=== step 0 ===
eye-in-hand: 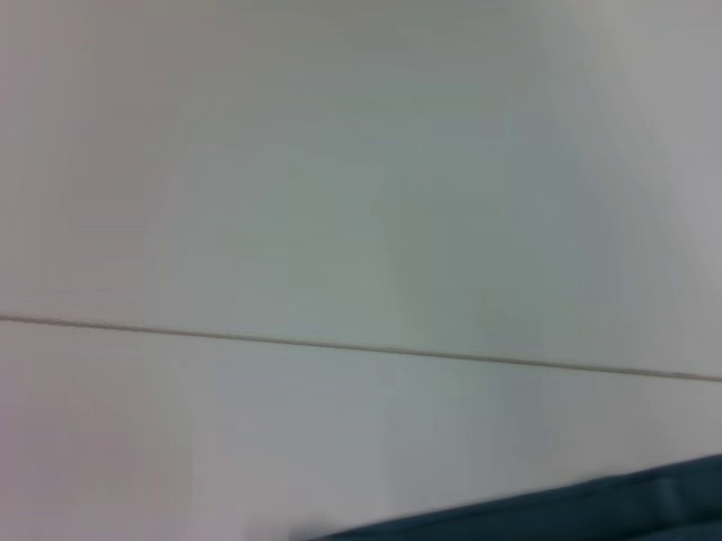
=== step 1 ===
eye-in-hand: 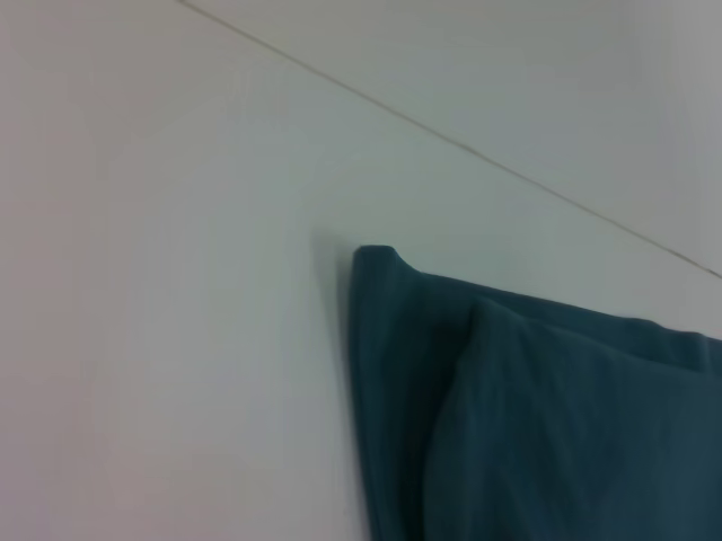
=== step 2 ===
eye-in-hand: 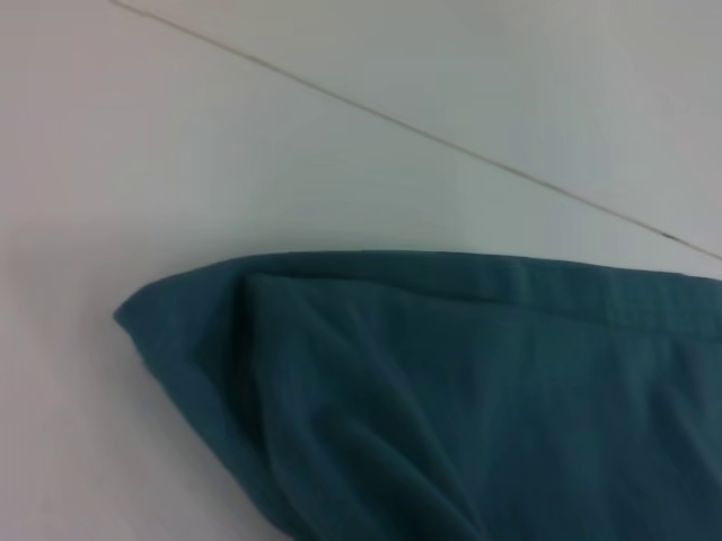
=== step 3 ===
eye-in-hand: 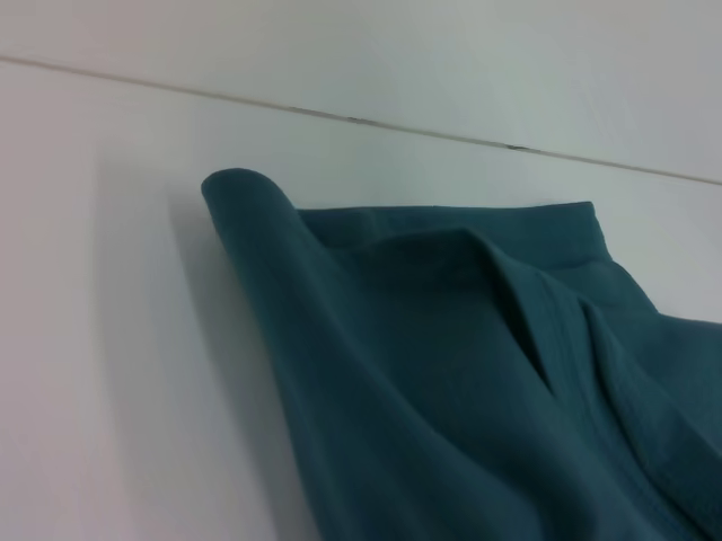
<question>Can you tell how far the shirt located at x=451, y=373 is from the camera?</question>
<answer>Around 10.7 inches.</answer>
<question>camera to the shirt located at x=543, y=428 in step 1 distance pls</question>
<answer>The camera is 9.7 inches from the shirt located at x=543, y=428 in step 1.</answer>
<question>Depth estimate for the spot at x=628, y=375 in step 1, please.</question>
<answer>Roughly 11.3 inches.</answer>
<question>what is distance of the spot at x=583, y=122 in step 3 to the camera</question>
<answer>Roughly 17.9 inches from the viewpoint.</answer>
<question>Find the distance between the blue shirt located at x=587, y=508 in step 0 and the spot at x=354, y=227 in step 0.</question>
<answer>~7.3 inches</answer>
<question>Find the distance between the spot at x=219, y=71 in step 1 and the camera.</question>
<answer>10.4 inches, roughly.</answer>
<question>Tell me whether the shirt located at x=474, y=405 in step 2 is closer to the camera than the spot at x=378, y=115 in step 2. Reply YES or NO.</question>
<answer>YES</answer>
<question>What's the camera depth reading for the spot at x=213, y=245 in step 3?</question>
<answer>I'd say 10.1 inches.</answer>
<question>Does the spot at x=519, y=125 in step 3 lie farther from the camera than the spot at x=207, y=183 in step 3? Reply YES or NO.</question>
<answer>YES</answer>
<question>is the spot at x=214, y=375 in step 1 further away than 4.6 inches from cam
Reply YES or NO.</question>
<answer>YES</answer>
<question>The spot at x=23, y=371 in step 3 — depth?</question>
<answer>Close to 7.9 inches.</answer>
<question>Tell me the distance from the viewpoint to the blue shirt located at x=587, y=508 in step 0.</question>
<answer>Its depth is about 12.6 inches.</answer>
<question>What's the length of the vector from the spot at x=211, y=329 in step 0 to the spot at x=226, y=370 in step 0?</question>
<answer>0.9 inches</answer>
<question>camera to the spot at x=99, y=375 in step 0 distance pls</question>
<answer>Somewhere near 11.4 inches.</answer>
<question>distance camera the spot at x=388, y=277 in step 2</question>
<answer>The depth is 10.7 inches.</answer>
